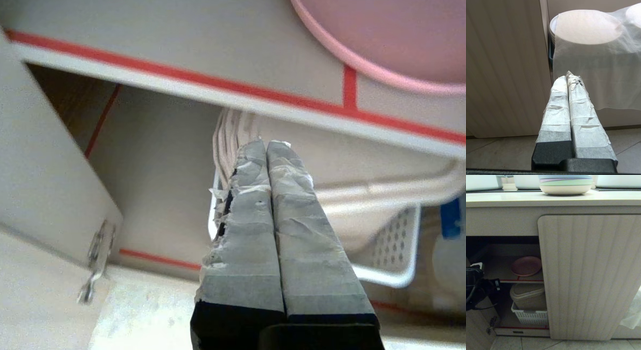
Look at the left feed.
Q1. Is the spot at pixel (84, 291) nearer to the point the photo was taken from than the pink dish at (416, 26)? Yes or no?
A1. No

Q2. If you stretched a string from the red-edged shelf at (269, 97) straight to the pink dish at (416, 26), how long would it be? Reply in plain English.
A2. 0.138 m or so.

Q3. camera to the red-edged shelf at (269, 97) distance pls
Reply in plain English.
A3. Its depth is about 0.229 m.

